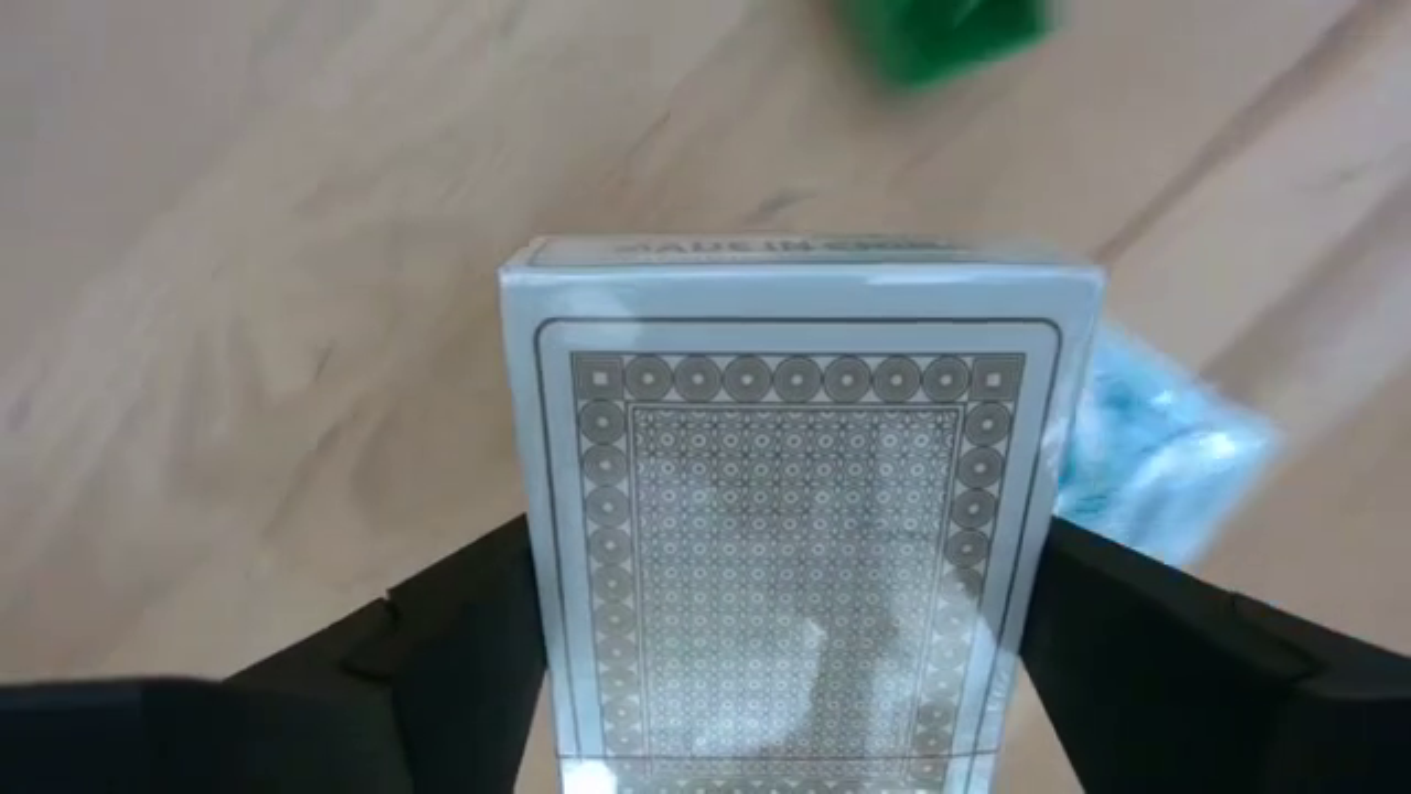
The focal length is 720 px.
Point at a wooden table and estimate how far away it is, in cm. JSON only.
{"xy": [267, 265], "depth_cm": 13.5}
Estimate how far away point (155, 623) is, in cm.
14.7
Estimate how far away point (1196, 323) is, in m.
0.181
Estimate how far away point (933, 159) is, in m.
0.156
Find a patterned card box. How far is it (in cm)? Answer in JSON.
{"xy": [799, 530], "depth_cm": 8.6}
